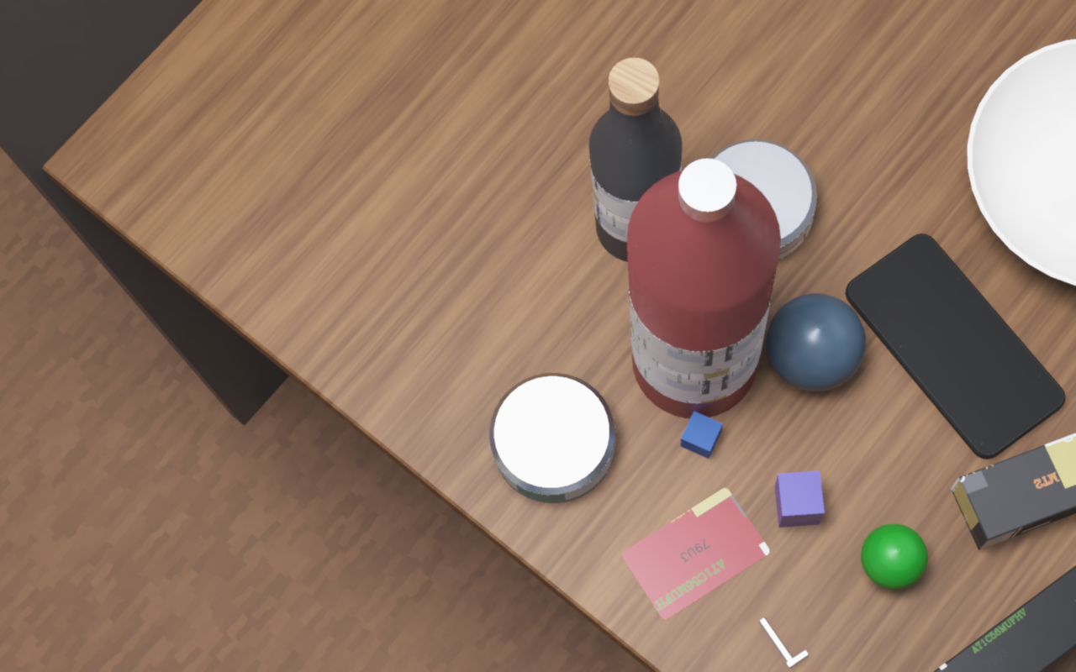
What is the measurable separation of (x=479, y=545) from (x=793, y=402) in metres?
0.77

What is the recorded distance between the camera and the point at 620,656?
73.80 inches

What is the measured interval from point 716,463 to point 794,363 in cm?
9.2

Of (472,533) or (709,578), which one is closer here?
(709,578)

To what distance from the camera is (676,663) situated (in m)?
1.17

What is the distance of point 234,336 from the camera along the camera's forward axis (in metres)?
1.80

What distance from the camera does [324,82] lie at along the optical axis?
131.5cm

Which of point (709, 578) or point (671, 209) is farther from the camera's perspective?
point (709, 578)

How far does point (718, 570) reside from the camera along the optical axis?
3.881ft

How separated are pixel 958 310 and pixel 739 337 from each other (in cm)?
23.3

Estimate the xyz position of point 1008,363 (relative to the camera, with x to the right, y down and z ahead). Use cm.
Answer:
(32.2, 1.9, 120.7)

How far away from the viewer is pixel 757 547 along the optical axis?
3.892 ft

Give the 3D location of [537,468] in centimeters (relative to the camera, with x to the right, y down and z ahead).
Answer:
(0.0, 8.8, 117.8)

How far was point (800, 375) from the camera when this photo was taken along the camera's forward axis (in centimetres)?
117.3

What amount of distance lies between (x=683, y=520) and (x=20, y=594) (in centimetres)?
101.0

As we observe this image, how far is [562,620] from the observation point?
1890 mm

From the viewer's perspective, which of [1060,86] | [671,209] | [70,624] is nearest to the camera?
[671,209]
